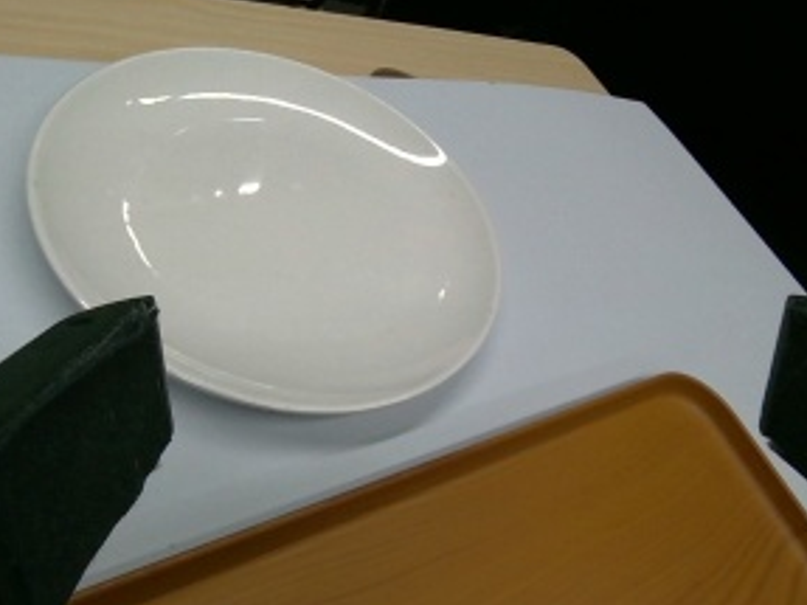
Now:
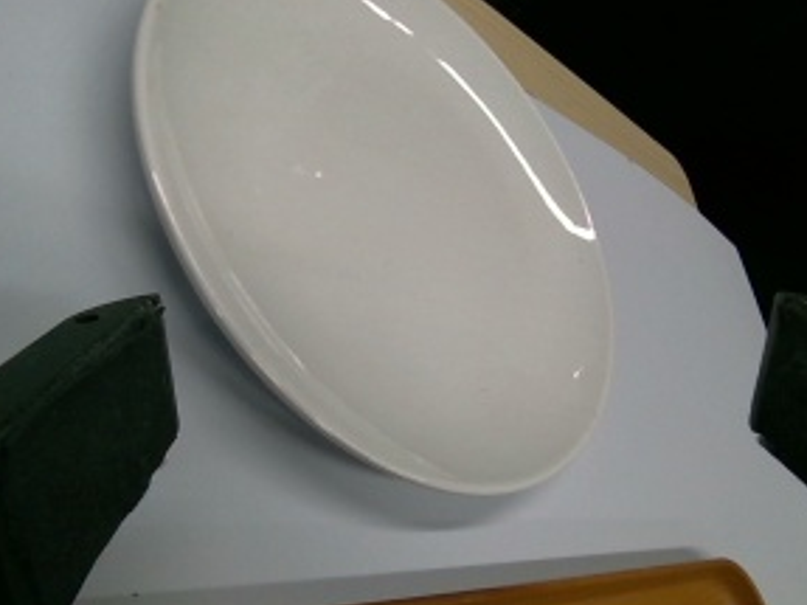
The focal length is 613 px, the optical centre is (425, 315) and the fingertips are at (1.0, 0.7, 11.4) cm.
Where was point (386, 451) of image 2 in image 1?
[322, 401]
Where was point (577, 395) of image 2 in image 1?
[472, 296]
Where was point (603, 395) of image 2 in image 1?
[493, 287]
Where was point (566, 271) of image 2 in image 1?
[430, 197]
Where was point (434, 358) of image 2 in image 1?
[342, 322]
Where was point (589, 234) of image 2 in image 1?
[440, 159]
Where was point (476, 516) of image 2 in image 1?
[418, 419]
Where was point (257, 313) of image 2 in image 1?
[183, 351]
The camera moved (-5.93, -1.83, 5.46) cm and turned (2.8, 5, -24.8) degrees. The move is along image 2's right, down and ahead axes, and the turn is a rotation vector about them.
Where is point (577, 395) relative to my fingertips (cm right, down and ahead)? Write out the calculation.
Same point in image 1: (472, 296)
Lens distortion: small
Corrected for the turn = (472, 296) rotated by (-2.8, -5, 24.8) degrees = (417, 335)
Parallax in x = 417 - 577 = -160 px
Pixels from centre = 417 - 425 = -8 px
Depth = (focal length × move right - pixels from centre × move ahead) / parallax = (613 × (-5.93) - (-8) × 5.46) / (-160) = (-3635.09 - (-43.68)) / (-160) = -3591.41 / (-160) = 22.4 cm
Right of the camera = (x - centre x) × depth / focal length = (577 - 425) × 22.4 / 613 = 5.6 cm
Down from the camera = (y - centre y) × depth / focal length = (395 - 315) × 22.4 / 613 = 2.9 cm
Offset = (right, down, depth) - fingertips = (5.6, 2.9, 22.4) - (1.0, 0.7, 11.4) = (4.6, 2.2, 11.0) cm
Between the fingers? no
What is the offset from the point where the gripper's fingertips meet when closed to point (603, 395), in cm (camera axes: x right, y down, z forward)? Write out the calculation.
Same point in image 1: (493, 287)
Lens distortion: small
Corrected for the turn = (493, 287) rotated by (-2.8, -5, 24.8) degrees = (440, 336)
Parallax in x = 440 - 603 = -163 px
Pixels from centre = 440 - 425 = 15 px
Depth = (focal length × move right - pixels from centre × move ahead) / parallax = (613 × (-5.93) - 15 × 5.46) / (-163) = (-3635.09 - 81.9) / (-163) = -3716.99 / (-163) = 22.8 cm
Right of the camera = (x - centre x) × depth / focal length = (603 - 425) × 22.8 / 613 = 6.6 cm
Down from the camera = (y - centre y) × depth / focal length = (395 - 315) × 22.8 / 613 = 3.0 cm
Offset = (right, down, depth) - fingertips = (6.6, 3.0, 22.8) - (1.0, 0.7, 11.4) = (5.6, 2.3, 11.4) cm
Between the fingers? no
